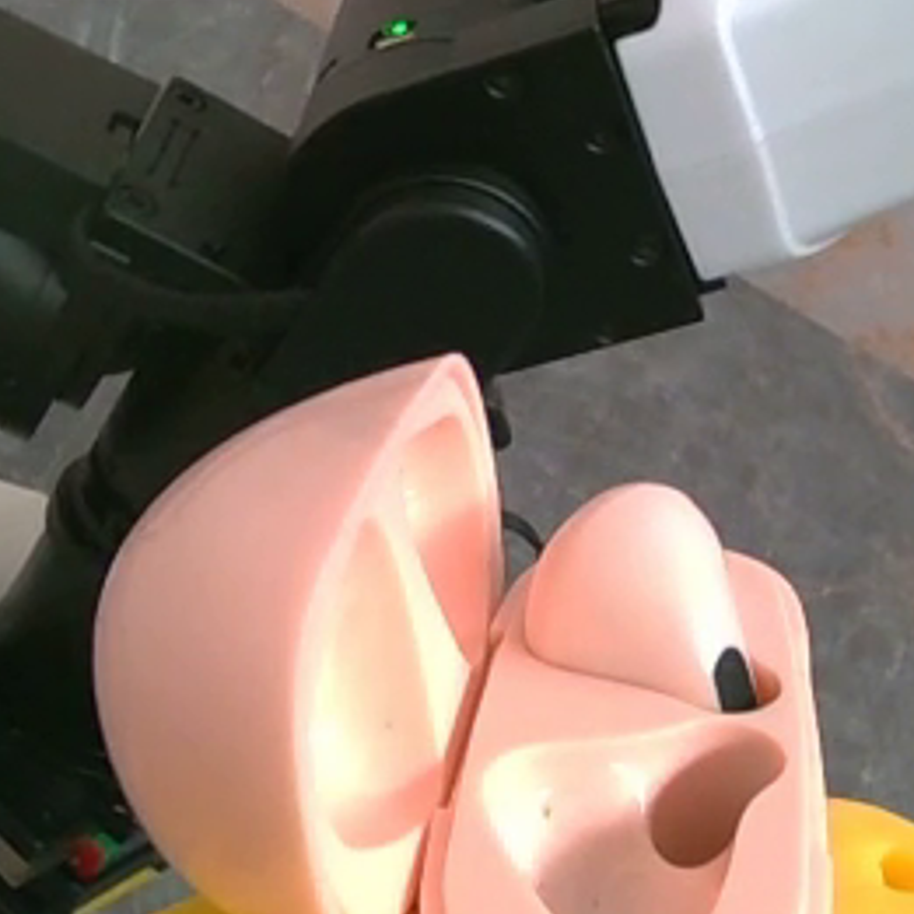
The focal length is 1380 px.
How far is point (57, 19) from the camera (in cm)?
68.1
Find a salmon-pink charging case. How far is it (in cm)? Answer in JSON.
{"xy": [355, 737], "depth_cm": 7.0}
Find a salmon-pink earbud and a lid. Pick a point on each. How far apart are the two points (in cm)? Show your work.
Salmon-pink earbud: at (628, 604), depth ~ 8.3 cm
Lid: at (292, 625), depth ~ 6.1 cm
Offset in the image plane ~ 1.6 cm
Depth offset = 8.3 - 6.1 = 2.2 cm
Distance = sqrt(offset in the image plane**2 + depth offset**2) = sqrt(1.6**2 + 2.2**2) = 2.7 cm
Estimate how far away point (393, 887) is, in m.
0.068
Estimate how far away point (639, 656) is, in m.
0.083
